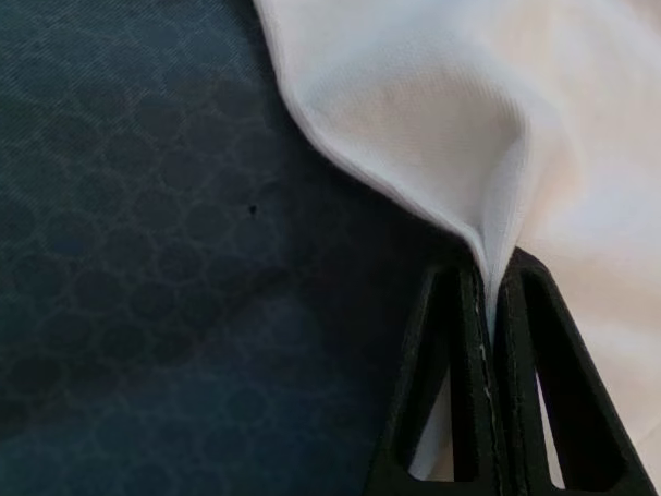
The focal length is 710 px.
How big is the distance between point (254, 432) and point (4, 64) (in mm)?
67

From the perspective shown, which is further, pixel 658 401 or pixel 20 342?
pixel 658 401

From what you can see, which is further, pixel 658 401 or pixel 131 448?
pixel 658 401

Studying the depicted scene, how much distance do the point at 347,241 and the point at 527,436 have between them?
53 mm

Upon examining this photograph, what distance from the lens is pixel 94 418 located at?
0.357 ft

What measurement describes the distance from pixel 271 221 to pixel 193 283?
1.7cm

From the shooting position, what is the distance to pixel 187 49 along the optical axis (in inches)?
4.72

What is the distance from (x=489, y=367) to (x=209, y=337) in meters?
0.046

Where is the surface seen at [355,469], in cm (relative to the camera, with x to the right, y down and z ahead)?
(0.5, 4.0, 12.6)

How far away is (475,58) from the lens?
12.2cm

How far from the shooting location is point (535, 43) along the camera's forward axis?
0.137 meters

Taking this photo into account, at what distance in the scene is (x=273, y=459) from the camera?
0.120 m

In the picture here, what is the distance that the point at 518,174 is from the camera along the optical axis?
0.121m

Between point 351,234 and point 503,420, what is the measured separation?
0.157 feet

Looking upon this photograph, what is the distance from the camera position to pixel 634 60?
15.2cm

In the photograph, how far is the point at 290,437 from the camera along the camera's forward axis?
0.399ft

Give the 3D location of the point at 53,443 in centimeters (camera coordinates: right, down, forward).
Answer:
(-4.0, 2.8, 10.6)

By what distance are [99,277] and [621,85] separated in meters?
0.112

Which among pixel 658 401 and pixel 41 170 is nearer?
pixel 41 170

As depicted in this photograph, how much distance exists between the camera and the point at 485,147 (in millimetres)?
123

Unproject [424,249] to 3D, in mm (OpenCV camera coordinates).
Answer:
(18, 0, 132)
